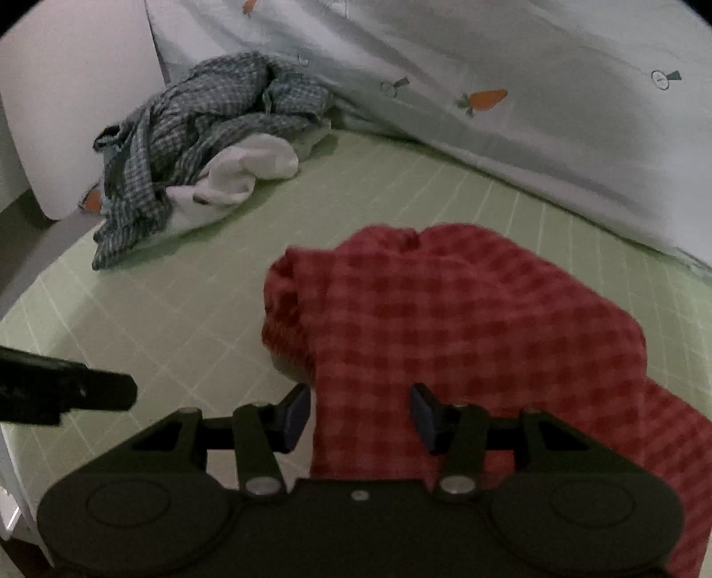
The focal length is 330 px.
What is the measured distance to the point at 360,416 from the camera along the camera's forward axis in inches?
6.34

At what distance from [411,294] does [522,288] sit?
0.233 feet

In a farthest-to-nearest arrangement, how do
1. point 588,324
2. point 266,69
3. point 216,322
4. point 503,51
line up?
1. point 266,69
2. point 503,51
3. point 216,322
4. point 588,324

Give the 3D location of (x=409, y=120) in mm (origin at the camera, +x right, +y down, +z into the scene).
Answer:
(72, -291, 444)

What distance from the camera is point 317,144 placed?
0.518 metres

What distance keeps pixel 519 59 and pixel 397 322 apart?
0.395m

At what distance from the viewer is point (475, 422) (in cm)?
8.3

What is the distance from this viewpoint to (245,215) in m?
0.371

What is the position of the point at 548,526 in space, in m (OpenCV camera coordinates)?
(0.031, 0.036, 0.040)

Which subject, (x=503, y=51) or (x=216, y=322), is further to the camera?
(x=503, y=51)

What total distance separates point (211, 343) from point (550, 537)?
0.261 meters

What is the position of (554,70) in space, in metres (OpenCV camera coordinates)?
(0.246, -0.306, 0.285)

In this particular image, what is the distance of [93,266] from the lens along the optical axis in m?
0.299

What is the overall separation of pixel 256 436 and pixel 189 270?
28.9 centimetres

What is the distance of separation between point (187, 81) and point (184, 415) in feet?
1.745

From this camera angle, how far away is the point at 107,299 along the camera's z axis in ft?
0.941

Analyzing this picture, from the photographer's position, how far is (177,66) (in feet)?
1.701

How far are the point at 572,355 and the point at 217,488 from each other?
174mm

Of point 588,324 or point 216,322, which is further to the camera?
point 216,322

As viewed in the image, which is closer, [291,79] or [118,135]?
[118,135]

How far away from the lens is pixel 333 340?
180 millimetres

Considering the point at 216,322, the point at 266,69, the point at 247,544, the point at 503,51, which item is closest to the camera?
the point at 247,544

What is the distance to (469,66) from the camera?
1.119 ft
